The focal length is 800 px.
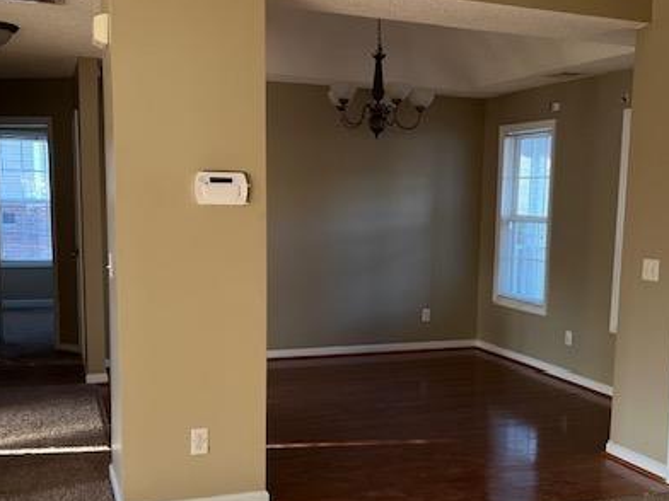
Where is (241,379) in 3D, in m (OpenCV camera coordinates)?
(-0.42, 0.59, 3.65)

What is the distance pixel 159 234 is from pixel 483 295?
4.85m

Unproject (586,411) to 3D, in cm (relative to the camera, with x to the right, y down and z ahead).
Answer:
(178, 114, 547)

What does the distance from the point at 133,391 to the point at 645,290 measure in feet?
8.89

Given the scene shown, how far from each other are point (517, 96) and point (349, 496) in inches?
179

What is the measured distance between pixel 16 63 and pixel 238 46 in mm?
3708

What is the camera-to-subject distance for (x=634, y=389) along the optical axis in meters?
4.32

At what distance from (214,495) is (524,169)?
15.3ft

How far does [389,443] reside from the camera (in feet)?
15.5

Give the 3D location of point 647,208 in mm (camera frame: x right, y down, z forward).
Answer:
(1703, -229, 4242)

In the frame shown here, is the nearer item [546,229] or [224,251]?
[224,251]

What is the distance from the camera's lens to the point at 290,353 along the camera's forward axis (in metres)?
7.26

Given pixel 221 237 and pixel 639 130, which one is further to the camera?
pixel 639 130

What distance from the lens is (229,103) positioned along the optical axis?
355cm

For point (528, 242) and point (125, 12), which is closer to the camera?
point (125, 12)

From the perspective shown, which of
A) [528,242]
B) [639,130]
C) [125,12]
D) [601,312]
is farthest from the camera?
[528,242]

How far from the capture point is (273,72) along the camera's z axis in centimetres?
675

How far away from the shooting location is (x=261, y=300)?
3.66 m

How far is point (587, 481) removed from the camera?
13.3 ft

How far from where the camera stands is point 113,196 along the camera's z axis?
351cm

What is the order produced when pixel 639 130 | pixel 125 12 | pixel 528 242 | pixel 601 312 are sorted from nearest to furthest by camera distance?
pixel 125 12 < pixel 639 130 < pixel 601 312 < pixel 528 242

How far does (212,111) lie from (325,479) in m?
1.93

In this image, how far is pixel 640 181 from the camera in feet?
14.1
